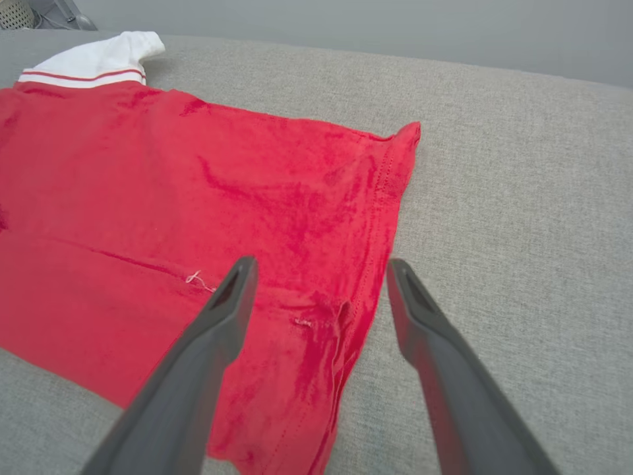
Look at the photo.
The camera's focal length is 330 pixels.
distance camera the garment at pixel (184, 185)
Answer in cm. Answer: Approx. 24.6 cm
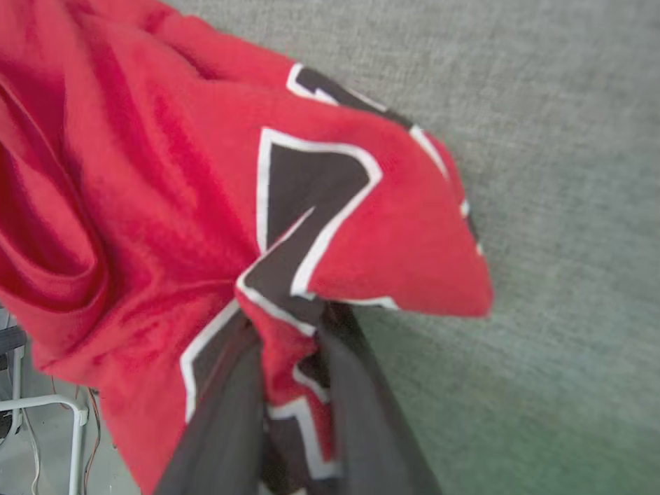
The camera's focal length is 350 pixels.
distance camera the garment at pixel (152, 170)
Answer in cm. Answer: Approx. 9.2 cm
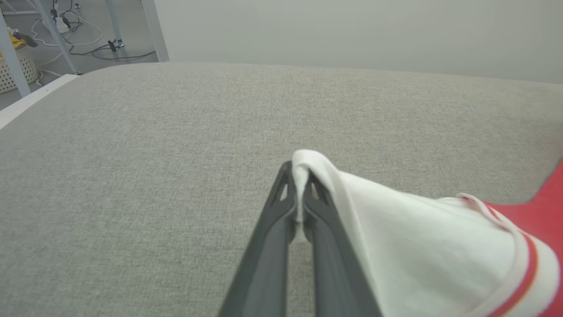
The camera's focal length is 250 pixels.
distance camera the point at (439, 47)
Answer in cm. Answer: Approx. 54.5 cm
